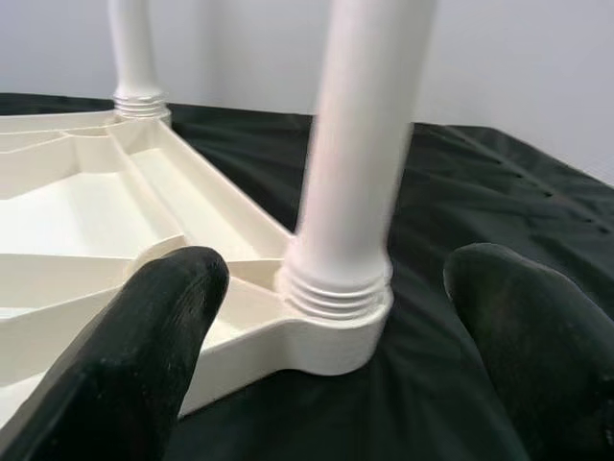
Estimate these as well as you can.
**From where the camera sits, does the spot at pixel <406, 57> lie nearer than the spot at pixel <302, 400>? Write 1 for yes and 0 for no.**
1

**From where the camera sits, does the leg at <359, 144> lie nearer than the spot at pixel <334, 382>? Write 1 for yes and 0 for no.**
1

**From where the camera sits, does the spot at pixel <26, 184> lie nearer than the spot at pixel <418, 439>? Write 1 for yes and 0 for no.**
0

